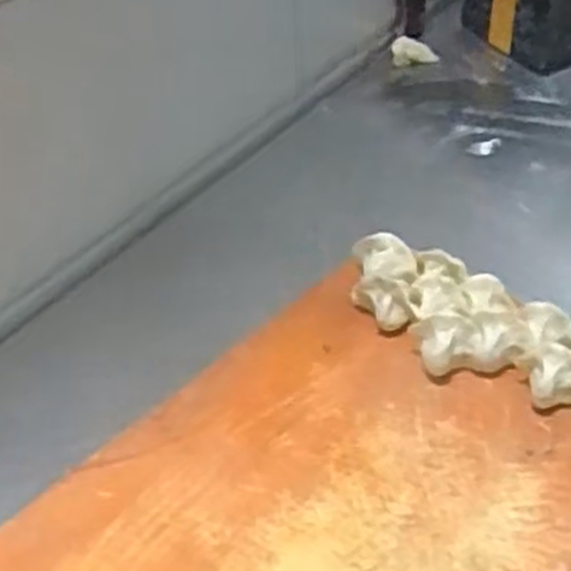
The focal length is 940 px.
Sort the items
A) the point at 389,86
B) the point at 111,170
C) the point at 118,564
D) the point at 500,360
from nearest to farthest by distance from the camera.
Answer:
the point at 118,564
the point at 500,360
the point at 111,170
the point at 389,86

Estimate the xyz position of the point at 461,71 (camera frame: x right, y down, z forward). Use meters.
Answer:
(0.164, -0.200, 0.855)

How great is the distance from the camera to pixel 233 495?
541 millimetres

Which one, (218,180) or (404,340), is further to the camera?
(218,180)

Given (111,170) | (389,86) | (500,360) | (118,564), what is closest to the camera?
(118,564)

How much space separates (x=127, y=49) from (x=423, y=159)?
0.262m

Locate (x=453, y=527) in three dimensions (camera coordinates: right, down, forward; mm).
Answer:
(93, 133, 516)

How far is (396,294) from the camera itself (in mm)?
606

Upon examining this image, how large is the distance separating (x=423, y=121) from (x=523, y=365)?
0.307m

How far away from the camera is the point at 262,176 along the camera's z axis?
75.7 cm

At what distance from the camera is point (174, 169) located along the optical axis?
0.719 metres

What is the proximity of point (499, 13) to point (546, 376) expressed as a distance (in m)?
0.422

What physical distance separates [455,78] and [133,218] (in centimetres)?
33.6

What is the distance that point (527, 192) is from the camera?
747 mm

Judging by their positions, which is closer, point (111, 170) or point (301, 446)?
point (301, 446)

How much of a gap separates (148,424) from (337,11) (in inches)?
16.75

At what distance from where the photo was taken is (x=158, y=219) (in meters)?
0.715

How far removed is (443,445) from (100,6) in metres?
0.346

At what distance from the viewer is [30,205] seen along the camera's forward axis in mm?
652

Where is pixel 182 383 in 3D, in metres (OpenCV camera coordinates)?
(-0.061, 0.060, 0.604)

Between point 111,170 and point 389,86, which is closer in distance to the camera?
point 111,170

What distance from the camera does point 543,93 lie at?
2.693 ft

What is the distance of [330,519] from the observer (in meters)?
0.529
